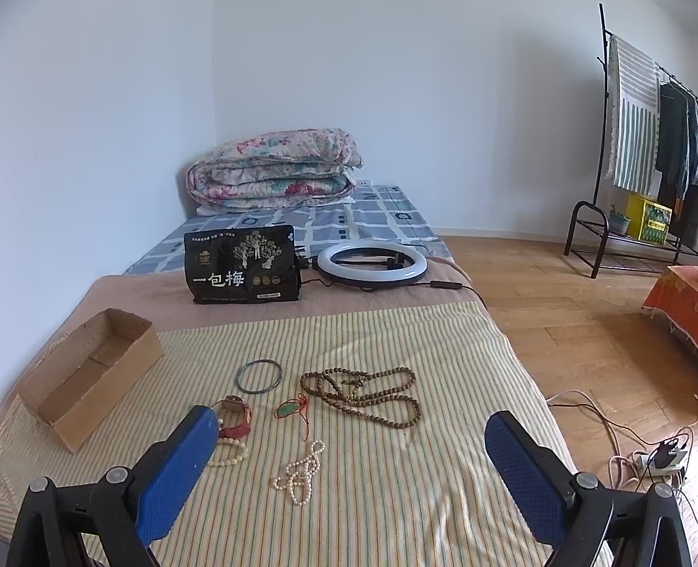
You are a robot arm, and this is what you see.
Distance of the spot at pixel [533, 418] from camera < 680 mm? Yes
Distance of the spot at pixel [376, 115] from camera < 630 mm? No
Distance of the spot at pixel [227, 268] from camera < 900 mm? Yes
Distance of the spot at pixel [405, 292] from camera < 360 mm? No
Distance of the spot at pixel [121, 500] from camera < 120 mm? Yes
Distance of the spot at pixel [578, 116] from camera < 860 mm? No
